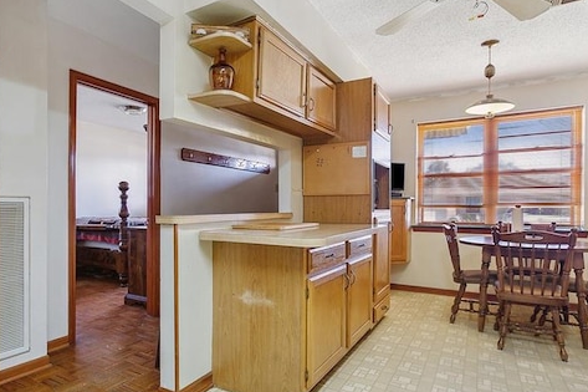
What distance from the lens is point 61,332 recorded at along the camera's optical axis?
8.30 ft

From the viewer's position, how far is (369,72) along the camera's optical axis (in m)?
3.97

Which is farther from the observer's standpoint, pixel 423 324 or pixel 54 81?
pixel 423 324

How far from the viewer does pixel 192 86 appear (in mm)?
2044

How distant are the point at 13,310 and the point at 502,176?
16.3ft

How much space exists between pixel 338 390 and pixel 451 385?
2.34 feet

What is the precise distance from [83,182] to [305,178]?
16.0 feet

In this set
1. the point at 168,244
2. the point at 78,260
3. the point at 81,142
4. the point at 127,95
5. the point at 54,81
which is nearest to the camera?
the point at 168,244

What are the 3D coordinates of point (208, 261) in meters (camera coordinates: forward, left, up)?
(2.09, 0.52, -0.40)

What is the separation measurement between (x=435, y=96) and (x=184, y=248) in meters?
4.07

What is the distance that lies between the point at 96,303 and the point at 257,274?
2.76 m

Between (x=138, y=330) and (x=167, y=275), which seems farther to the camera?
(x=138, y=330)

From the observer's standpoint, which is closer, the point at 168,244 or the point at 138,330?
the point at 168,244

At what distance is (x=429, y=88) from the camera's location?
15.0ft

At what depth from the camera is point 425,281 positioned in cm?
465

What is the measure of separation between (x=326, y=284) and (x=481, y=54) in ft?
9.51

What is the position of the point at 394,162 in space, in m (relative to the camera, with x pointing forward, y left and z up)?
(4.94, -1.36, 0.45)

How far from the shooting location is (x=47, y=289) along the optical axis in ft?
8.03

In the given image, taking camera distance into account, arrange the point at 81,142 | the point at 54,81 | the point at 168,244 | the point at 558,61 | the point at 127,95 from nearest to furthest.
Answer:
the point at 168,244 < the point at 54,81 < the point at 127,95 < the point at 558,61 < the point at 81,142

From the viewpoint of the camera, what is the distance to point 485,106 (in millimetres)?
3416

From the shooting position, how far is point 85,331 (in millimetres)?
2872

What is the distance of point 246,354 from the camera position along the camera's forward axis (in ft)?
6.50

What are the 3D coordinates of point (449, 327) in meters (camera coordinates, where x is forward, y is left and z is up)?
(3.29, -1.42, -1.22)
